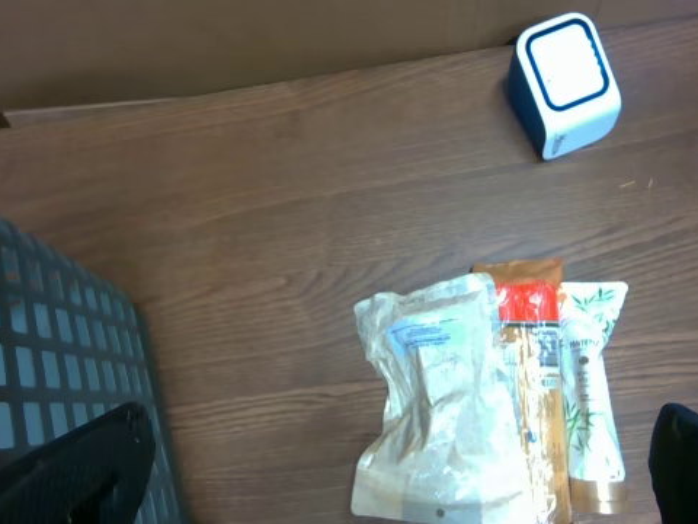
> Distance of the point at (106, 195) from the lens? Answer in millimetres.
603
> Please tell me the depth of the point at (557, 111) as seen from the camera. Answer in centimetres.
46.9
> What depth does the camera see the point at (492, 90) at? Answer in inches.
22.0
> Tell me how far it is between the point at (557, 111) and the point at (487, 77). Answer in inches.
5.0
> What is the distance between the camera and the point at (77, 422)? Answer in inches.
14.3
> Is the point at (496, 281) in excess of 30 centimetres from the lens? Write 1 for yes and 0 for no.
1
